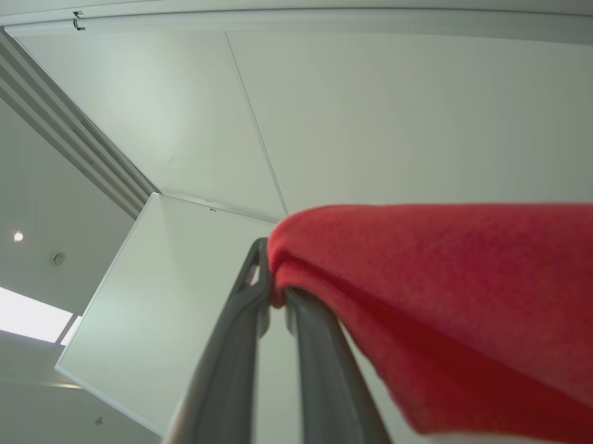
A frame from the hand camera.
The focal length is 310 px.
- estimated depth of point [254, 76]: 0.7 meters
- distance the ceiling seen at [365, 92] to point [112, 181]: 2.2 meters
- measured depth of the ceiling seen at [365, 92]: 0.6 meters
